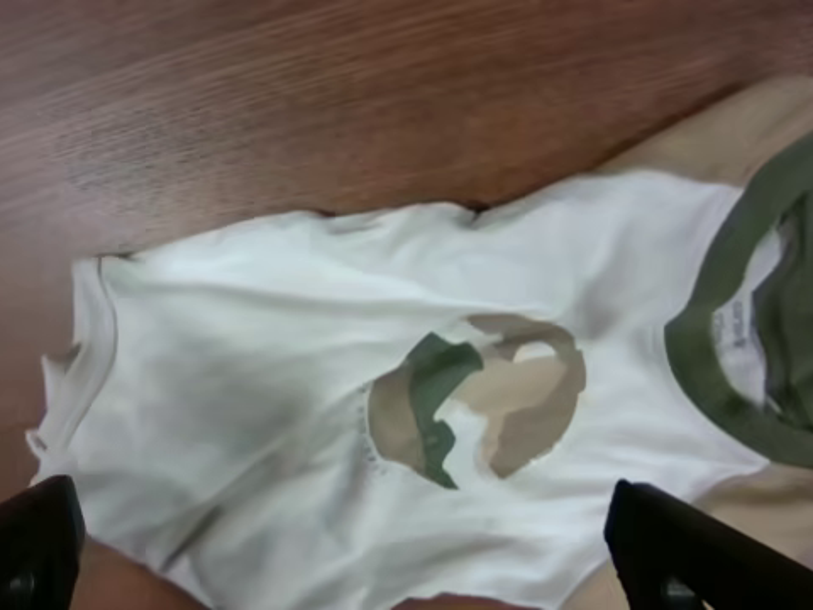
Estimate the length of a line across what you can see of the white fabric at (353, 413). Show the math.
Real size ≈ 30.9 cm
Endpoints: (36, 445), (675, 381)
Apparent size = sqrt((675 - 36)^2 + (445 - 381)^2) = 642 px
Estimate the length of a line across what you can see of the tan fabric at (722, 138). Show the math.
Real size ≈ 2.9 cm
Endpoints: (708, 109), (745, 182)
Apparent size = sqrt((745 - 708)^2 + (182 - 109)^2) = 82 px
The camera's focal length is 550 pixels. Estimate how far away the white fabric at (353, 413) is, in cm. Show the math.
Distance from the camera = focal length * real size / apparent size = 550 * 30.9 / 642 = 26.5 cm
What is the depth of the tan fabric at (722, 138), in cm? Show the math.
Distance from the camera = focal length * real size / apparent size = 550 * 2.9 / 82 = 19.5 cm
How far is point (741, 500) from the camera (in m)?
0.218
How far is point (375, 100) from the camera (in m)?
0.217
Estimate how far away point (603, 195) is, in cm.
20.5
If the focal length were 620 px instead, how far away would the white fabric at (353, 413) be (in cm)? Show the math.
Distance from the camera = focal length * real size / apparent size = 620 * 30.9 / 642 = 29.8 cm
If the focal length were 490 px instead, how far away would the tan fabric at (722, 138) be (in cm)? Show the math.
Distance from the camera = focal length * real size / apparent size = 490 * 2.9 / 82 = 17.3 cm
